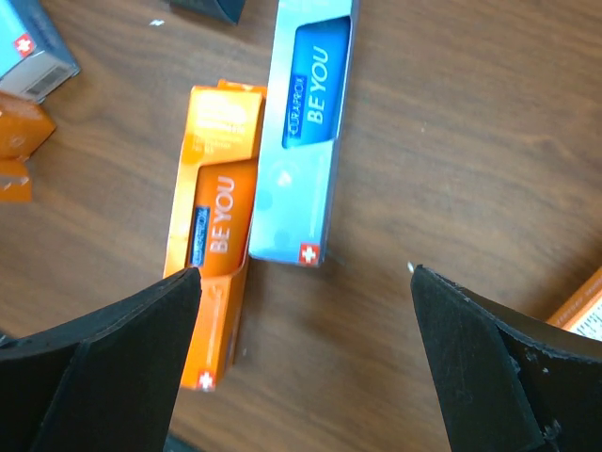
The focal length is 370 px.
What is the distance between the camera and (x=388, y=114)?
0.689ft

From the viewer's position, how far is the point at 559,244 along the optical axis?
0.654 ft

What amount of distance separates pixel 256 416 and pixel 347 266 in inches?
4.27

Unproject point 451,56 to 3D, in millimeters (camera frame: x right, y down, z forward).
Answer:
(80, -98, 205)

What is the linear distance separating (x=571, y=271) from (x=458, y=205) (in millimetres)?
70

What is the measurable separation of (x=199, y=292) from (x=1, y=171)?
168 millimetres

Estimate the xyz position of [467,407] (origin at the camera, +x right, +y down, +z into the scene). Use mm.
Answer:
(43, 47, 98)

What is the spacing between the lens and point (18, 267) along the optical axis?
245mm

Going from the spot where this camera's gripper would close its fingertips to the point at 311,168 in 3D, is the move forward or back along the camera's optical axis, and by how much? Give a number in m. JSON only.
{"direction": "forward", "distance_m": 0.033}

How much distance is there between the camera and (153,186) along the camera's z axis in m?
0.23

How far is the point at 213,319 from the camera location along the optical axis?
0.631 ft

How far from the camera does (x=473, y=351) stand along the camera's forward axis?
94mm

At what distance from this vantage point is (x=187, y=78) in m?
0.23

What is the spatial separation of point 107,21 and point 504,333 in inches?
10.86

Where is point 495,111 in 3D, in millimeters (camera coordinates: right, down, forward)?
(103, -66, 202)

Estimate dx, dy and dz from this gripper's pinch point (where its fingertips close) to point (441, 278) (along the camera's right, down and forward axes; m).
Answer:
(0.048, -0.002, -0.021)

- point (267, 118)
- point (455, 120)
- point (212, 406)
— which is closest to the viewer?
point (267, 118)

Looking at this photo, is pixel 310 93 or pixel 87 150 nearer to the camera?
pixel 310 93

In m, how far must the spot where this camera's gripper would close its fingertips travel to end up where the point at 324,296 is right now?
0.07

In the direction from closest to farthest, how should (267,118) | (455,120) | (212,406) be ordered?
(267,118) < (455,120) < (212,406)

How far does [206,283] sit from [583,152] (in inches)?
8.38

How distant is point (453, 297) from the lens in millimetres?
109

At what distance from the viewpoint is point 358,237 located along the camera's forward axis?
0.21 m

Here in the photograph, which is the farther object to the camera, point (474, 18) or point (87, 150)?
point (87, 150)

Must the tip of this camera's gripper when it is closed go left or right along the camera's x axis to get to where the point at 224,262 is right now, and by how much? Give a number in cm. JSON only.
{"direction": "left", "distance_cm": 4.4}

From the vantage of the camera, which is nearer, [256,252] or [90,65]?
[256,252]

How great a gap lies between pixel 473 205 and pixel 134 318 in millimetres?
179
